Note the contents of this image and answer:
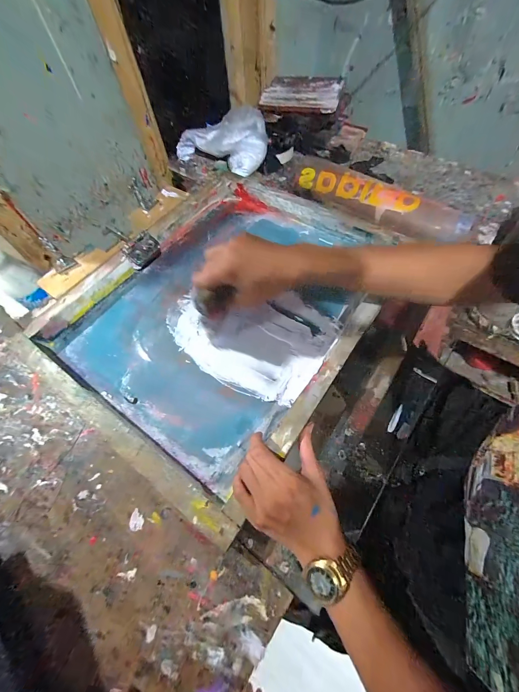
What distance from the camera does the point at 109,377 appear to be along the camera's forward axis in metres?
0.424

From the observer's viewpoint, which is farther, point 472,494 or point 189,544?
point 189,544

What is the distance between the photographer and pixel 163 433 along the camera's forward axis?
0.379 metres

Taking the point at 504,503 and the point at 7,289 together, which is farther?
the point at 7,289

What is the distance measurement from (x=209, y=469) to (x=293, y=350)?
0.685 feet

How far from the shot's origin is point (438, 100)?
72.0 centimetres

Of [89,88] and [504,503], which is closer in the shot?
[504,503]

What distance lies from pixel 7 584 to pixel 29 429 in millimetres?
179

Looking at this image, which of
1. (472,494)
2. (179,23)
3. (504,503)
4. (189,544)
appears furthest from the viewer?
(179,23)

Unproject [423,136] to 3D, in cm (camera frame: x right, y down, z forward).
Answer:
(46.3, -59.2, 76.3)

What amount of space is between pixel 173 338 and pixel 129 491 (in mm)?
227

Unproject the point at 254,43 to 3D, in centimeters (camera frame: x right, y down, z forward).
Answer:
(-1.3, -77.1, 68.7)

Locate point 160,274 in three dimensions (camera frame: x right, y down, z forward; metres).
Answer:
(-0.193, -0.139, 0.524)

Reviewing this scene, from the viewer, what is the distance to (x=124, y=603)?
0.964 ft

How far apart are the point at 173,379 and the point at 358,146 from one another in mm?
708

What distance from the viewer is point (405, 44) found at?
66.1 cm

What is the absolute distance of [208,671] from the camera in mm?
268

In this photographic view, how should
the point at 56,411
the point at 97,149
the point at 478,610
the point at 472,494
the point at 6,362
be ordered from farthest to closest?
the point at 97,149, the point at 6,362, the point at 56,411, the point at 472,494, the point at 478,610

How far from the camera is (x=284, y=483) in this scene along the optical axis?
0.893 ft

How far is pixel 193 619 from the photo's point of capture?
0.289 m

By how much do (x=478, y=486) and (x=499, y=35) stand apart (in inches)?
37.25

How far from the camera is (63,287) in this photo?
473 mm

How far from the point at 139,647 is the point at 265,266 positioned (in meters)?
0.432
